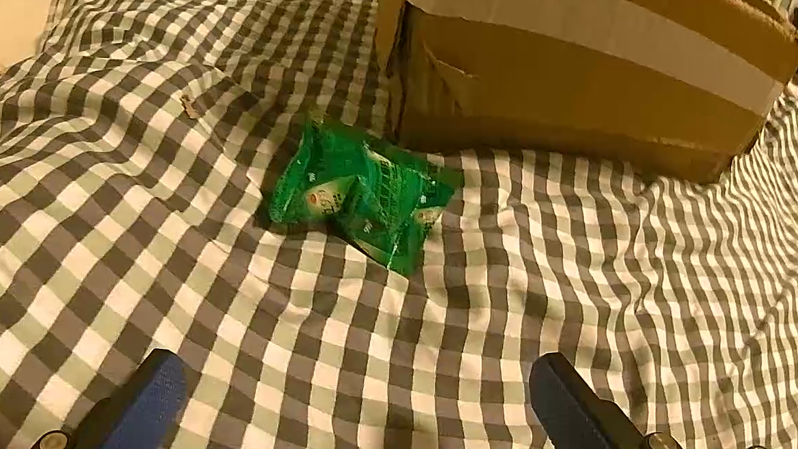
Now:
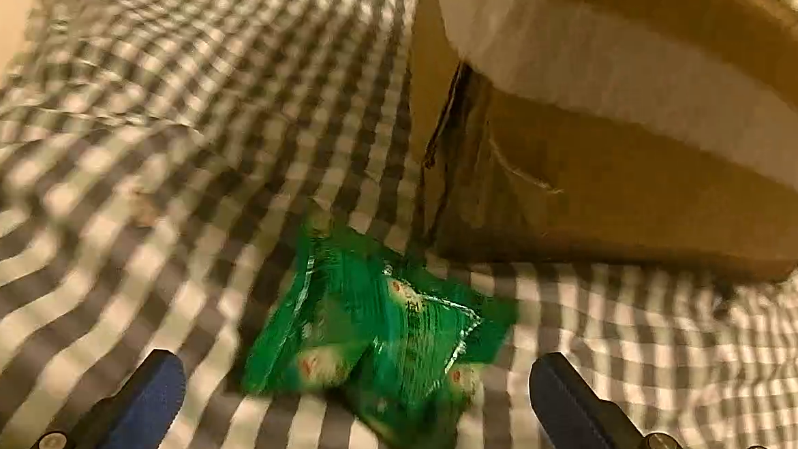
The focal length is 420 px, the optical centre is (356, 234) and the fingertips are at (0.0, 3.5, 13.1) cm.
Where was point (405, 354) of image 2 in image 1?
[381, 190]
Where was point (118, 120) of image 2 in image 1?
[160, 61]
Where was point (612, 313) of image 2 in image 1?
[542, 186]
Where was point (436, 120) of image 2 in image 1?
[391, 42]
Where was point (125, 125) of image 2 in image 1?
[167, 62]
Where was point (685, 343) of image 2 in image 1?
[608, 207]
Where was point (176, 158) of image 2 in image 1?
[208, 83]
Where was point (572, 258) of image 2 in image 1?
[505, 146]
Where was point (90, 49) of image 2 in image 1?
[122, 19]
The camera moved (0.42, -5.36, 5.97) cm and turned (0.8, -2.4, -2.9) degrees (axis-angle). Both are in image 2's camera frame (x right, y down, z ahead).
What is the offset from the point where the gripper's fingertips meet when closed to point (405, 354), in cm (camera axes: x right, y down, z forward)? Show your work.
In image 1: (381, 190)
Lens distortion: small
Without the rotation = (381, 190) rotated by (-0.8, 2.4, 2.9) degrees = (401, 198)
Disparity in y = 198 - 354 = -156 px
Pixels from centre = 198 - 234 = -36 px
Depth = (focal length * move down - pixels from centre * move ahead) / disparity = (420 * (-5.36) - (-36) * 5.97) / (-156) = (-2251.2 - (-214.92)) / (-156) = -2036.28 / (-156) = 13.1 cm
Right of the camera ~ 1.6 cm
Down from the camera ~ 3.9 cm
From the fingertips = (right, down, depth) - fingertips = (1.6, 3.9, 13.1) - (0.0, 3.5, 13.1) = (1.6, 0.4, 0.0) cm
Between the fingers? yes
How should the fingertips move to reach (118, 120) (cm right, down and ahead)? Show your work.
In image 1: (160, 61)
Lens distortion: noticeable, but triangulation still works here
Without the rotation = (160, 61) rotated by (-0.8, 2.4, 2.9) degrees = (191, 62)
Disparity in x = 191 - 118 = 73 px
Pixels from centre = 191 - 356 = -165 px
Depth = (focal length * move right - pixels from centre * move ahead) / disparity = (420 * 0.42 - (-165) * 5.97) / 73 = (176.4 - (-985.05)) / 73 = 1161.45 / 73 = 15.9 cm
Right of the camera ~ -10.5 cm
Down from the camera ~ -5.0 cm
From the fingertips = (right, down, depth) - fingertips = (-10.5, -5.0, 15.9) - (0.0, 3.5, 13.1) = (-10.5, -8.5, 2.8) cm
Between the fingers? no
